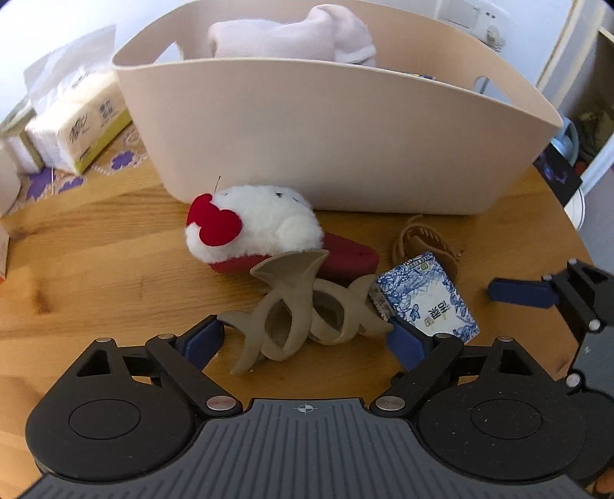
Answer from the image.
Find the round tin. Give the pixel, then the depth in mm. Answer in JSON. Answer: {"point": null, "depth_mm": null}
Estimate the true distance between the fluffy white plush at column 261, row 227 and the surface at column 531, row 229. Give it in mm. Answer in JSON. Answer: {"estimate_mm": 269}
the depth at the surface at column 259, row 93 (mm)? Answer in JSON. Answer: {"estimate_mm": 111}
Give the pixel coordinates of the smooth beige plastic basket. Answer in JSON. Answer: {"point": [326, 146]}
